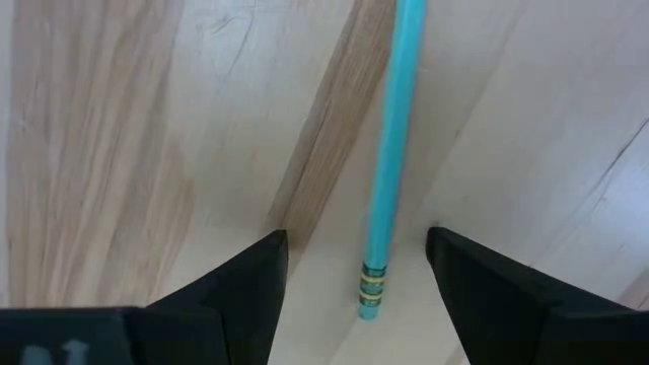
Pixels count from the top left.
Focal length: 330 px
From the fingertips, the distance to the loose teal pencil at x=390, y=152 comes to 34 mm.
